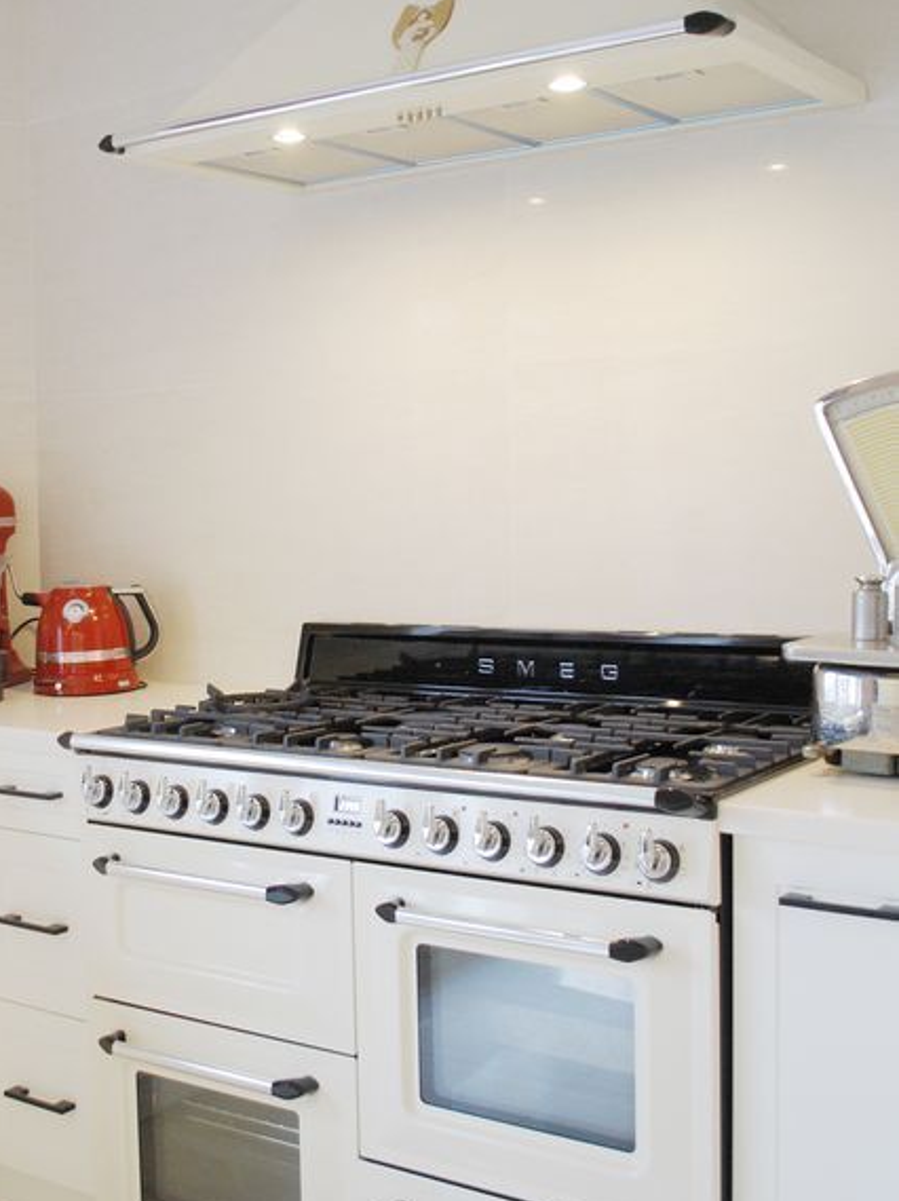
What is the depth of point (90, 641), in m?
3.016
